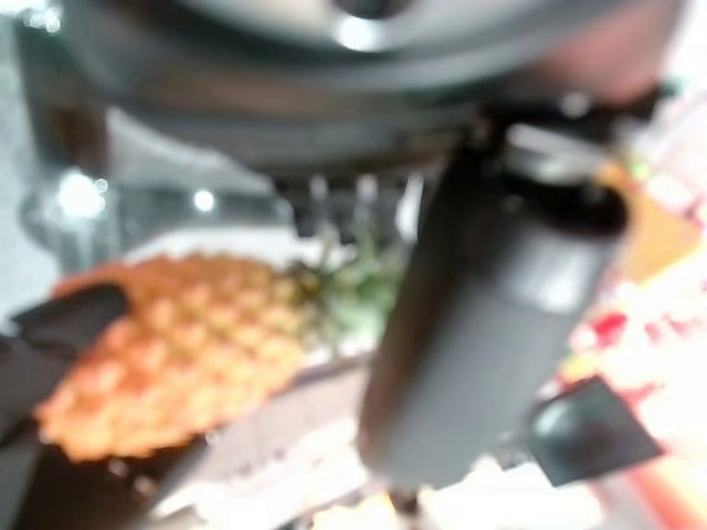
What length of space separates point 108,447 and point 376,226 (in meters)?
0.159

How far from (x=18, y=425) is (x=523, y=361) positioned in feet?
0.537

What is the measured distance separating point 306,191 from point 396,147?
3.23 inches

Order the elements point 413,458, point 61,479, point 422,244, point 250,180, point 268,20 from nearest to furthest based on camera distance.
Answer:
point 268,20 < point 422,244 < point 413,458 < point 61,479 < point 250,180

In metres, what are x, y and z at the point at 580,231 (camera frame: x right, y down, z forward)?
(0.031, -0.007, 0.049)

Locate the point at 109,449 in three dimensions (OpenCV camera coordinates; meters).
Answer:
(-0.117, 0.077, 0.150)

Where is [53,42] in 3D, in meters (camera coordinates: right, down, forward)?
(-0.127, -0.095, 0.131)

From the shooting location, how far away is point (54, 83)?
0.143 meters

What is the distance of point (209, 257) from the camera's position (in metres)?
0.174

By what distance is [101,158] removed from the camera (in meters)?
0.181

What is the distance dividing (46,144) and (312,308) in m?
0.152

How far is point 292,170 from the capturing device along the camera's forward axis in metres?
0.075

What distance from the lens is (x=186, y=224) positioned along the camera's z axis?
251 millimetres

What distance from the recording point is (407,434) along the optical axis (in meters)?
0.084

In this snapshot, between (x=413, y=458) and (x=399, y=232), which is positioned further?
(x=399, y=232)

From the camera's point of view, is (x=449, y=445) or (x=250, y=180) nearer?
(x=449, y=445)

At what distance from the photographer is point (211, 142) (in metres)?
0.061

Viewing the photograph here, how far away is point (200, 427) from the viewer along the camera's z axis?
16.7cm

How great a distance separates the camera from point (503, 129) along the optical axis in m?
0.050

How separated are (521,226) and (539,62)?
21 millimetres

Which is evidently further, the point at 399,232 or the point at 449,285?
the point at 399,232

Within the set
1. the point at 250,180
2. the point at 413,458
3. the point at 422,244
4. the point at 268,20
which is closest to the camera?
the point at 268,20

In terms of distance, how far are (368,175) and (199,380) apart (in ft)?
0.423
